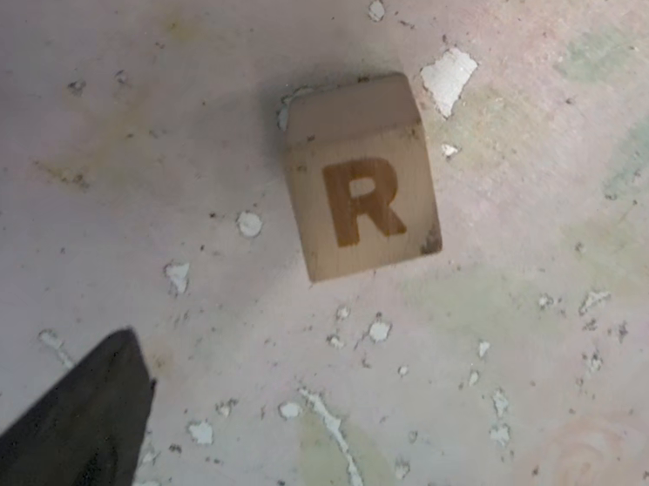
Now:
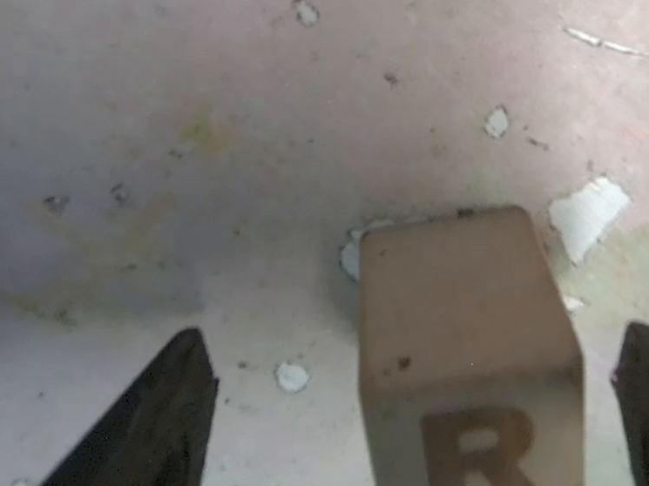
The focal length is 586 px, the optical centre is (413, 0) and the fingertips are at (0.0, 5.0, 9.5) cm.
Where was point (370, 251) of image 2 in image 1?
[296, 105]
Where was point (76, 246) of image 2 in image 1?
[90, 120]
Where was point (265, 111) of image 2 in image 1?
[219, 9]
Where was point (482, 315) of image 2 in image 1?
[365, 119]
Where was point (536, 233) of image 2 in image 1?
[413, 92]
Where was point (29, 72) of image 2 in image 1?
out of view
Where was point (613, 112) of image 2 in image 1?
out of view
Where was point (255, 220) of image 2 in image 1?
[216, 93]
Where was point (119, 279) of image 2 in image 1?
[121, 146]
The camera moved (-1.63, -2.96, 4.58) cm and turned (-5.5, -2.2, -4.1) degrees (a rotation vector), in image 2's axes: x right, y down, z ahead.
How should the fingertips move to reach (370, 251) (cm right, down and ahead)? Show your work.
Same point in image 1: (296, 105)
Lens distortion: small
Without the rotation = (296, 105) rotated by (5.5, 2.2, 4.1) degrees = (315, 40)
Shift in y = 40 - 251 = -211 px
Pixels from centre = 40 - 0 = 40 px
Depth = (focal length · move down - pixels from centre · move ahead) / shift = (586 · (-2.96) - 40 · 4.58) / (-211) = (-1734.56 - 183.2) / (-211) = -1917.76 / (-211) = 9.1 cm
Right of the camera ≈ -0.6 cm
Down from the camera ≈ 3.6 cm
Offset = (right, down, depth) - fingertips = (-0.6, 3.6, 9.1) - (0.0, 5.0, 9.5) = (-0.6, -1.4, -0.4) cm
Is that point where the fingertips would close? maybe
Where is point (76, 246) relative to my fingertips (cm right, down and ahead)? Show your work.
Same point in image 1: (90, 120)
Lens distortion: small
Without the rotation = (90, 120) rotated by (5.5, 2.2, 4.1) degrees = (117, 39)
Shift in y = 39 - 246 = -207 px
Pixels from centre = 39 - 0 = 39 px
Depth = (focal length · move down - pixels from centre · move ahead) / shift = (586 · (-2.96) - 39 · 4.58) / (-207) = (-1734.56 - 178.62) / (-207) = -1913.18 / (-207) = 9.2 cm
Right of the camera ≈ -5.3 cm
Down from the camera ≈ 3.6 cm
Offset = (right, down, depth) - fingertips = (-5.3, 3.6, 9.2) - (0.0, 5.0, 9.5) = (-5.3, -1.4, -0.3) cm
Is that point where the fingertips would close? no
